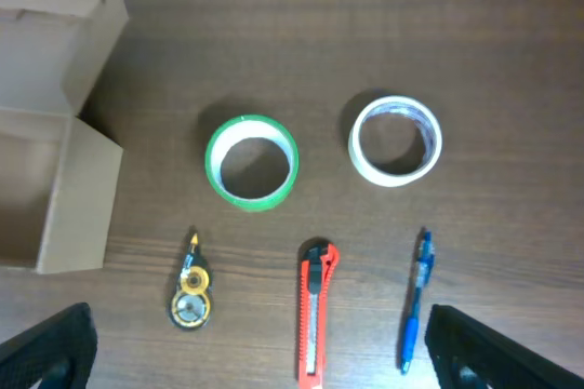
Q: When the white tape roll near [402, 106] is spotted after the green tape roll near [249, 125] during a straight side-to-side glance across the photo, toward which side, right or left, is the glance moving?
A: right
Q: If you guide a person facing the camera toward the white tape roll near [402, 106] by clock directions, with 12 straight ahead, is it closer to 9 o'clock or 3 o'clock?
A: 9 o'clock
